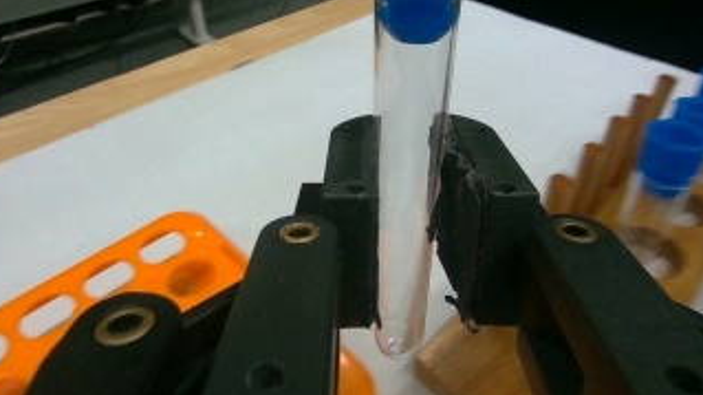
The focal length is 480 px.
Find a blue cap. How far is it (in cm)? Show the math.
Pixel: (677, 144)
Endpoints: (652, 190), (686, 123)
Size in the image = √((686 − 652)² + (190 − 123)²) = 75 px
True size ≈ 2.1 cm
Depth = focal length × true size ÷ size in the image = 480 × 2.1 ÷ 75 = 13.4 cm
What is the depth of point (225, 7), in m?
2.116
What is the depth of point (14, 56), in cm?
170.9
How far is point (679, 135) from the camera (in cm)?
13.4
